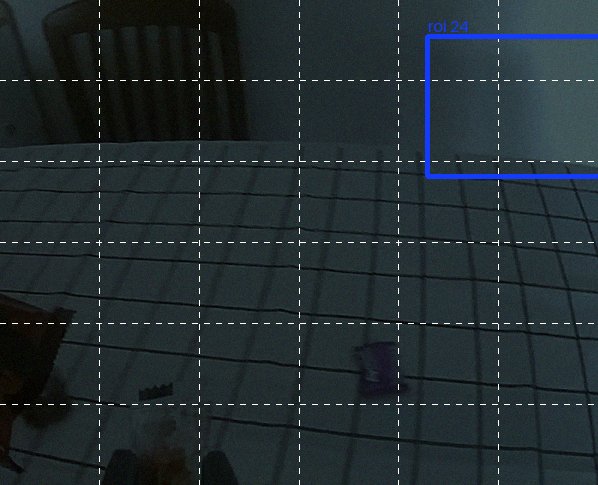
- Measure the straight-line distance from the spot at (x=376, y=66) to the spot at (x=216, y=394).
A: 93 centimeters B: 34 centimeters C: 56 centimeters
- A
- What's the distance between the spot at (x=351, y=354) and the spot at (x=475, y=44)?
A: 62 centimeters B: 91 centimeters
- B
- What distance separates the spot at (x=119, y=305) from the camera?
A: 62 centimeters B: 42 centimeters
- B
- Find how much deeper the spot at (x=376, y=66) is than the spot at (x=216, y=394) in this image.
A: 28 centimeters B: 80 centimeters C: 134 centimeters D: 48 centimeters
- B
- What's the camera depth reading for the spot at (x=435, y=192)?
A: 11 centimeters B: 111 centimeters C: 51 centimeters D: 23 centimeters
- C
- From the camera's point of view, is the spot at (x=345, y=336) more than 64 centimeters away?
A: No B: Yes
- A
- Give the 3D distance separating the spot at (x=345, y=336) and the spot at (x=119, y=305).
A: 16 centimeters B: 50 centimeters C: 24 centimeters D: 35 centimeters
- A
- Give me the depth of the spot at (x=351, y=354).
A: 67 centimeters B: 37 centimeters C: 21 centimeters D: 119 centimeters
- B
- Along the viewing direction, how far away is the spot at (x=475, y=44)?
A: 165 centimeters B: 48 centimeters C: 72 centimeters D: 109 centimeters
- D
